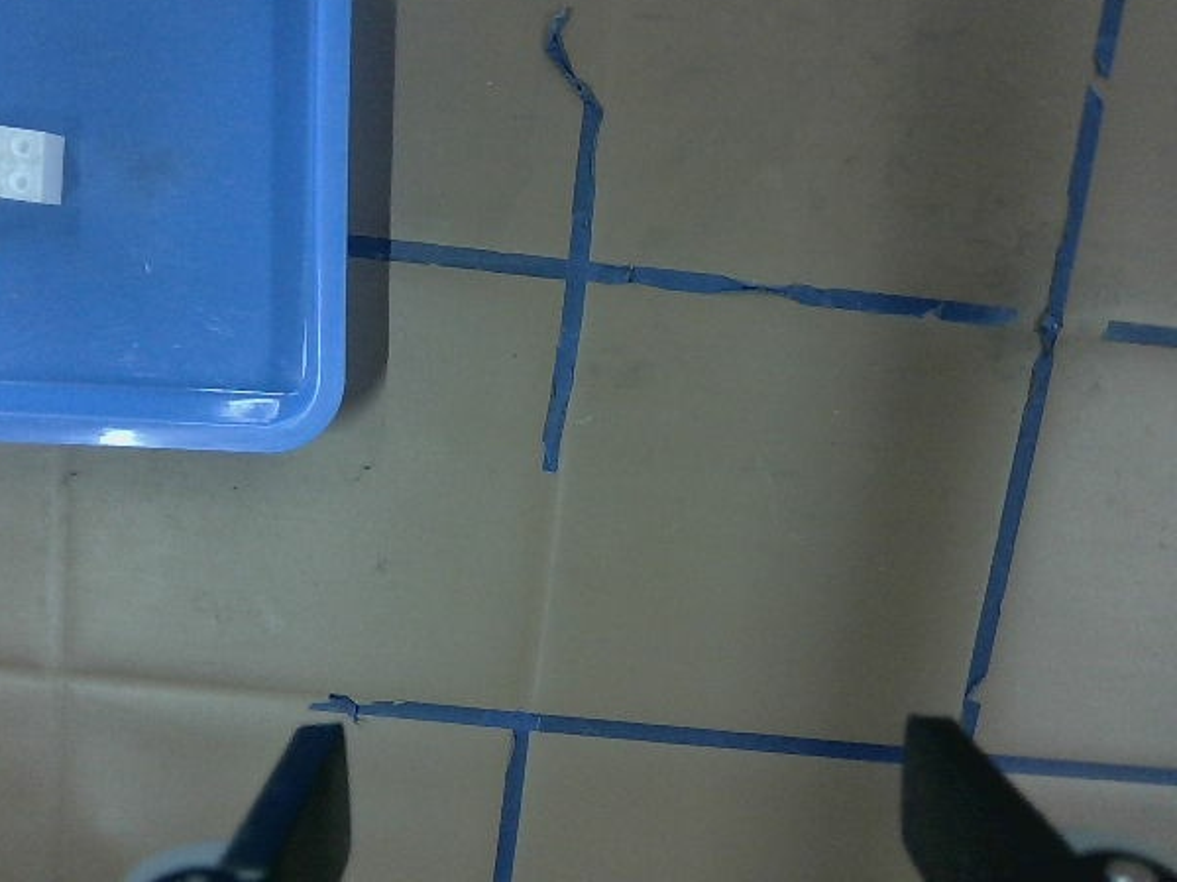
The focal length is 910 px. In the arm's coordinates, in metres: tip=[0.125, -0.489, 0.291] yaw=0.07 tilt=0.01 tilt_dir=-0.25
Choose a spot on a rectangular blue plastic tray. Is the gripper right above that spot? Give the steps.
Rectangular blue plastic tray: at (162, 311)
Going straight down, the gripper lands at: (570, 456)
Gap right in the picture ≈ -0.197 m
Gap up in the picture ≈ 0.077 m
Picture right, in the arm's axes = (cos(yaw), sin(yaw)) = (cos(0.07), sin(0.07)) = (0.998, 0.070)
Picture up, in the arm's axes = (-sin(yaw), cos(yaw)) = (-0.070, 0.998)
Move = gap right × picture right + gap up × picture up = -0.197 × (0.998, 0.070) + 0.077 × (-0.070, 0.998) = (-0.202, 0.063) m
New position = tip + move = (0.125, -0.489) + (-0.202, 0.063) = (-0.077, -0.426) m
Length of the move = √((-0.202)² + 0.063²) = 0.212 m
Lined up (within 0.02 m)? 0.212 ≥ 0.02, so no
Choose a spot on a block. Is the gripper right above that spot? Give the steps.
Block: at (18, 164)
Going straight down, the gripper lands at: (570, 456)
Gap right in the picture ≈ -0.248 m
Gap up in the picture ≈ 0.145 m
Picture right, in the arm's axes = (cos(yaw), sin(yaw)) = (cos(0.07), sin(0.07)) = (0.998, 0.070)
Picture up, in the arm's axes = (-sin(yaw), cos(yaw)) = (-0.070, 0.998)
Move = gap right × picture right + gap up × picture up = -0.248 × (0.998, 0.070) + 0.145 × (-0.070, 0.998) = (-0.258, 0.127) m
New position = tip + move = (0.125, -0.489) + (-0.258, 0.127) = (-0.133, -0.362) m
Length of the move = √((-0.258)² + 0.127²) = 0.288 m
Lined up (within 0.02 m)? 0.288 ≥ 0.02, so no
